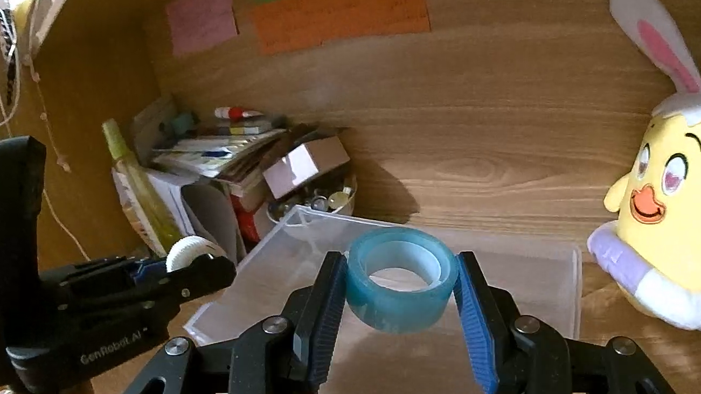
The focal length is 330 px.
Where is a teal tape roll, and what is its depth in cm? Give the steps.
Position in the image: (386, 310)
Endpoints: (347, 277), (455, 283)
Apparent size = √((455 − 347)² + (283 − 277)²) = 108 px
True size ≈ 3.6 cm
Distance from the camera = focal length × true size ÷ apparent size = 330 × 3.6 ÷ 108 = 11.0 cm
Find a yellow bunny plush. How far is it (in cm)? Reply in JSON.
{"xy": [671, 210], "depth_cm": 17.0}
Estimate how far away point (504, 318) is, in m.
0.080
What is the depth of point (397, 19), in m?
0.295
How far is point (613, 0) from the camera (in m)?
0.207
